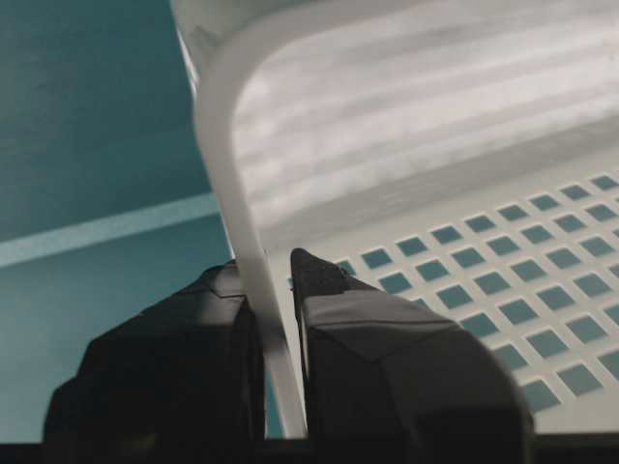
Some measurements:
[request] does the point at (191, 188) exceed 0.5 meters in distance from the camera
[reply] No.
